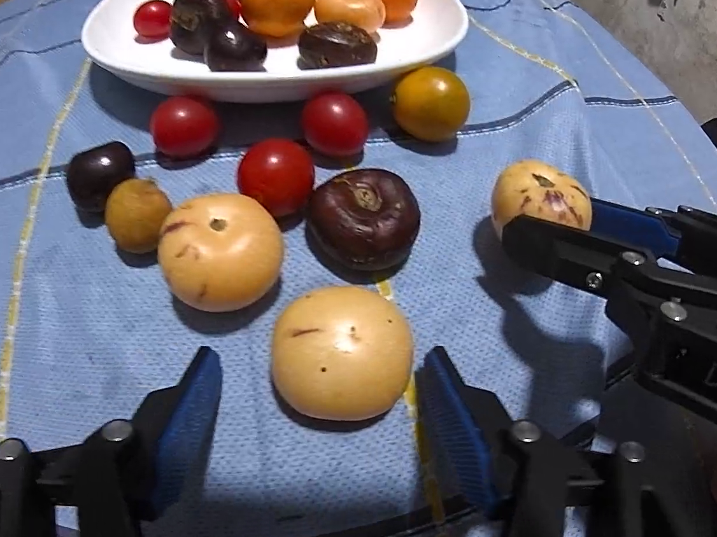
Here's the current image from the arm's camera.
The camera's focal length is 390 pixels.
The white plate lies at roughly 22 centimeters from the camera.
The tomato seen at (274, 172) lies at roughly 14 centimeters from the camera.
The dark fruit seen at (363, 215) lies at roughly 14 centimeters from the camera.
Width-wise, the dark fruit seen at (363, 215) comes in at 4 centimeters.
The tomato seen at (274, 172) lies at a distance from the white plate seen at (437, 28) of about 18 centimeters.
